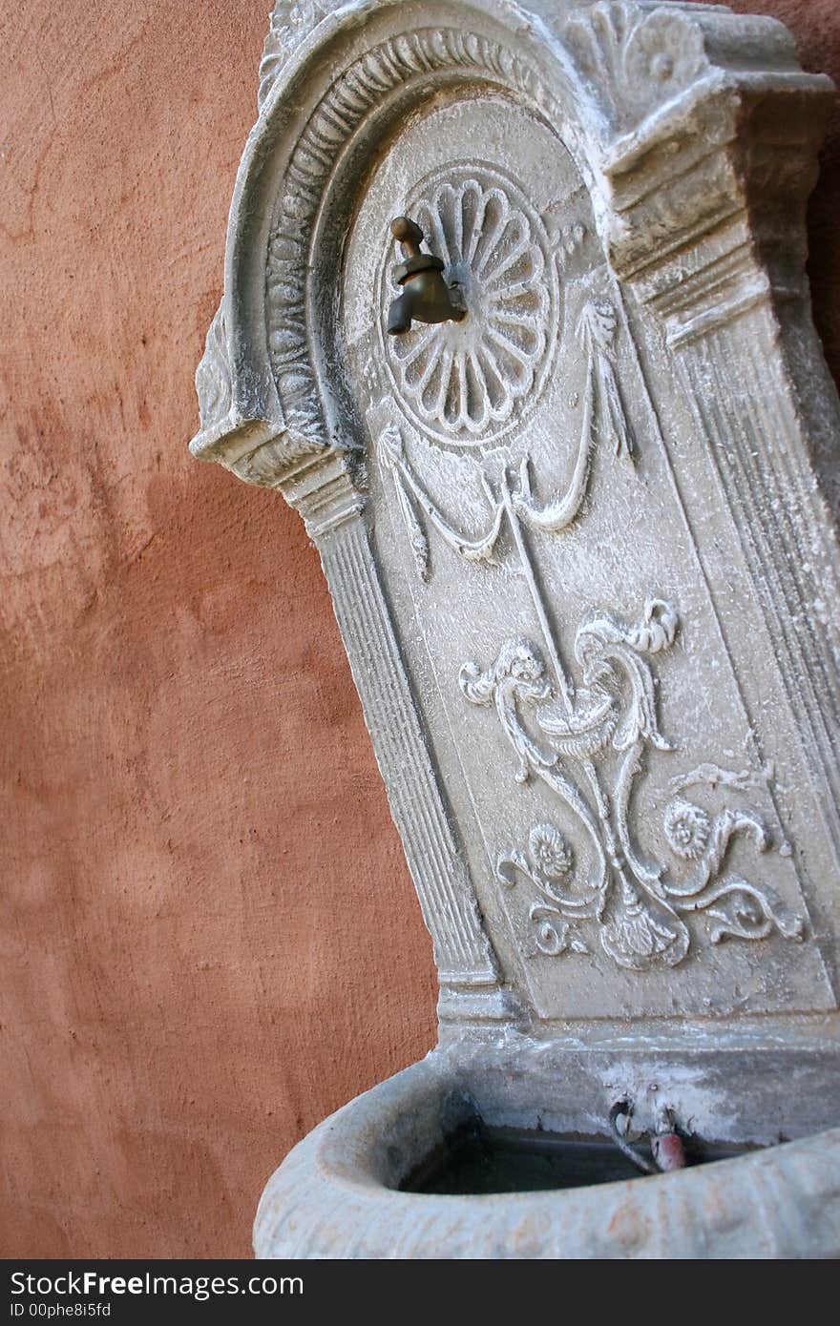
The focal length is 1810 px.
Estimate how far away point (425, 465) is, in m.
1.336
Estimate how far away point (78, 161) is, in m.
1.825
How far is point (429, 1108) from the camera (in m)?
1.283
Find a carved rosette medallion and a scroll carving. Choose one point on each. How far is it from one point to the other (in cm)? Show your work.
Carved rosette medallion: pixel (496, 300), depth ≈ 126.0 cm
Scroll carving: pixel (607, 804), depth ≈ 126.1 cm
Difference across the image ≈ 35.9 cm
Depth difference = 126.1 - 126.0 = 0.1 cm
Total distance = sqrt(difference across the image^2 + depth difference^2) = sqrt(35.9^2 + 0.1^2) = 35.9 cm
